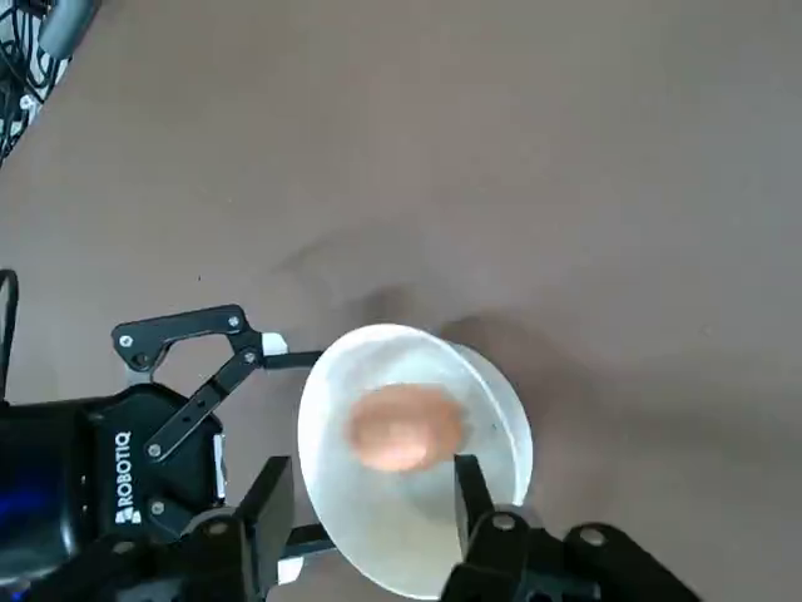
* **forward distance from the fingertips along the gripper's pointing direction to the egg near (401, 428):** 59 mm
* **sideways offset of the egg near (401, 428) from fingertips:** Right 8 mm
